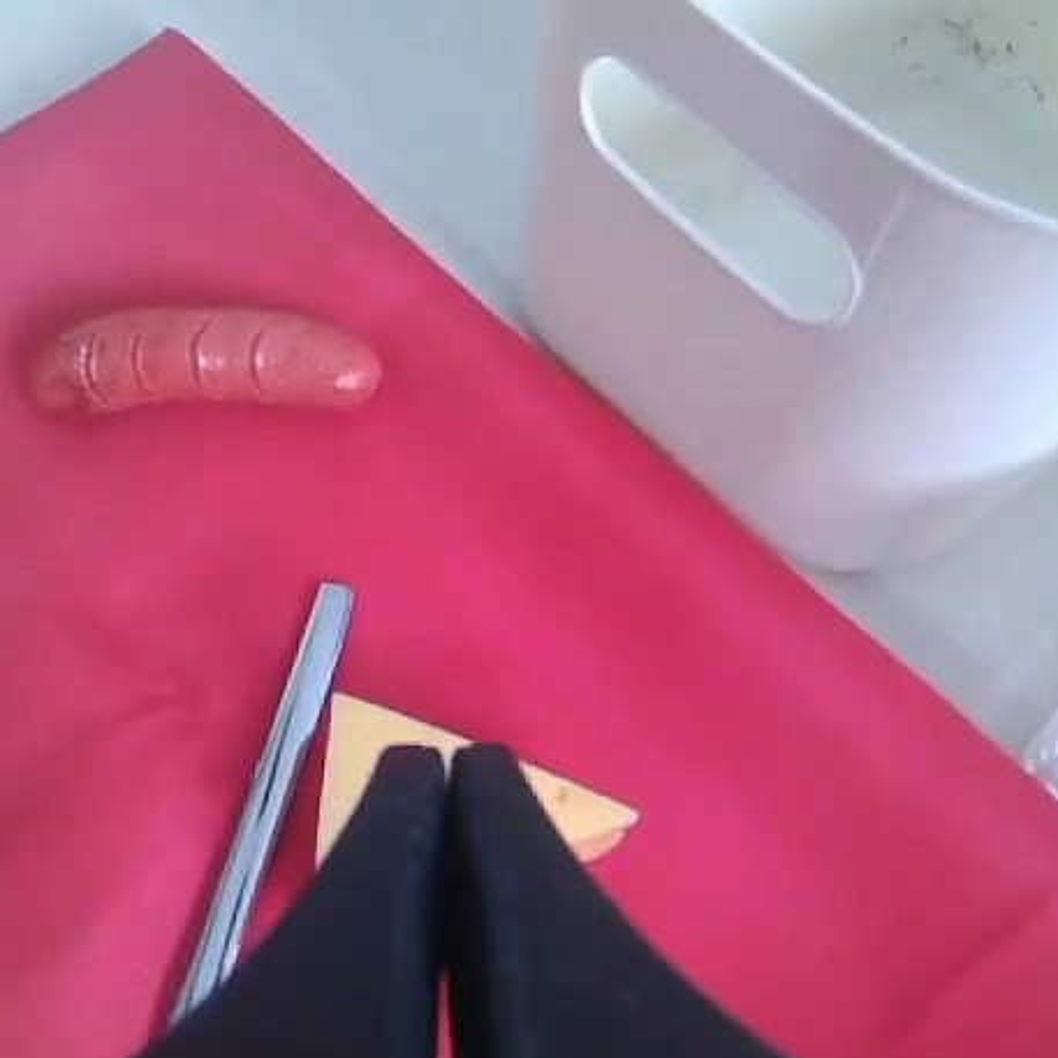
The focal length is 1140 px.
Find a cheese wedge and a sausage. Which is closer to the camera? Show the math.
Cheese wedge: pixel (591, 820), depth ≈ 24.3 cm
Sausage: pixel (144, 357), depth ≈ 30.7 cm
Comparison: 24.3 < 30.7
Closer to the camera: cheese wedge
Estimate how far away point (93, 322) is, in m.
0.314
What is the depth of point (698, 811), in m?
0.271
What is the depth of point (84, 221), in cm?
35.1
